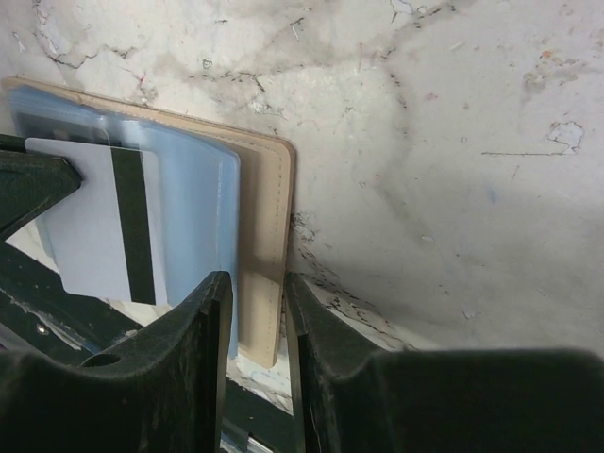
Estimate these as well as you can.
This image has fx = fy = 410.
Operator: Point column 574, row 151 or point column 525, row 328: which one is nearer the camera?
Robot: point column 574, row 151
Operator: Say which is nearer to the lens: point column 110, row 197 or point column 537, row 139.
Robot: point column 537, row 139
Operator: I'm trying to figure out how much farther back point column 22, row 154 is than point column 597, row 327. Any idea?
Robot: about 37 mm
Operator: What depth would a depth sensor at the camera report for point column 432, row 80?
Robot: about 104 mm
Operator: How far apart are point column 525, row 328 and point column 537, row 139 in real space, point to point?
Robot: about 57 mm
